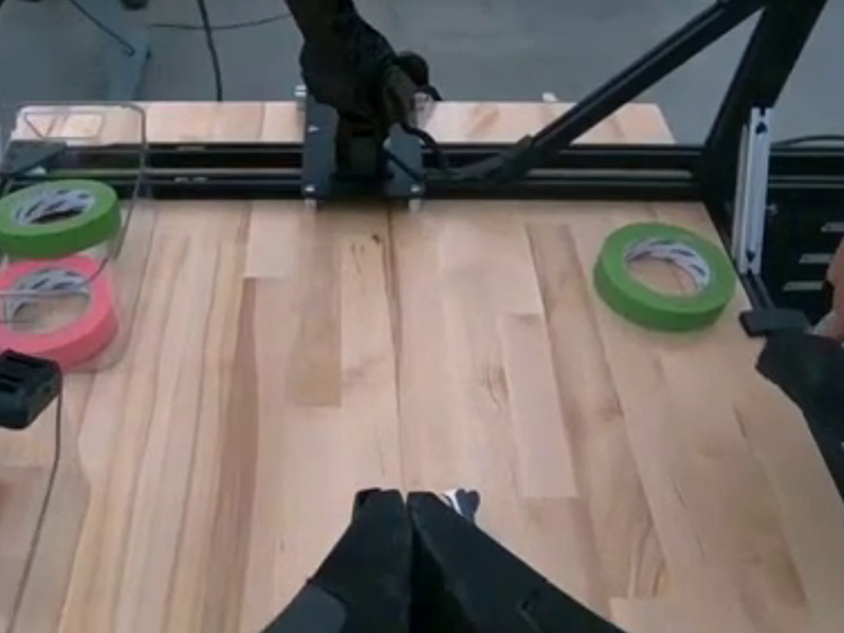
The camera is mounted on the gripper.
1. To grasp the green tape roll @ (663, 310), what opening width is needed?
120 mm
